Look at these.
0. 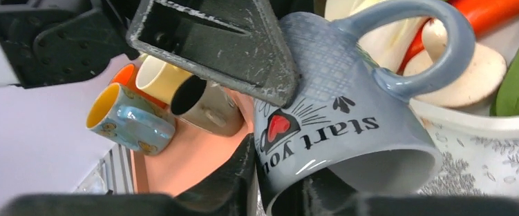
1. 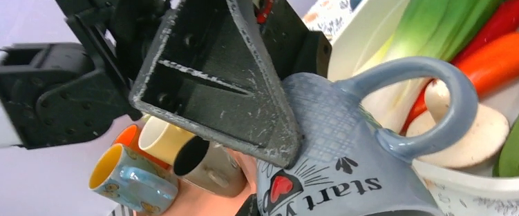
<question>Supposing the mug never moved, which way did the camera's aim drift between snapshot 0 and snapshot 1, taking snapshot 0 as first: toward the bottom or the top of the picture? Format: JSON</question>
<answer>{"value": "the top"}</answer>
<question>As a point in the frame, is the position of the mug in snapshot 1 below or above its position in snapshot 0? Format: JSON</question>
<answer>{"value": "below"}</answer>
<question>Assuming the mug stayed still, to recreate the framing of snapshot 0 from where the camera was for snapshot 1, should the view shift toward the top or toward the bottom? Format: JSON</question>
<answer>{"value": "toward the bottom"}</answer>
